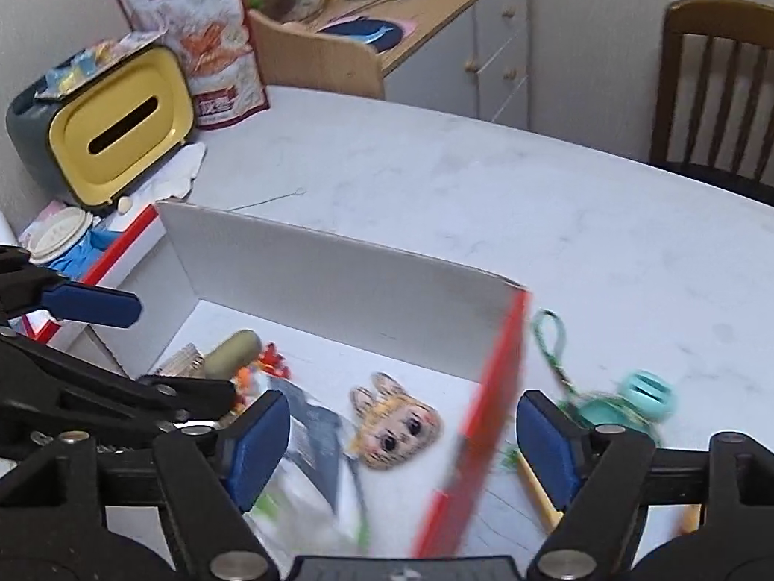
(1) What's the grasp width for the cartoon face charm, in centimeters?
Solution: 5.4
(2) Tell me the distance from the camera to the cartoon face charm. I need it in centimeters.
Solution: 33.0
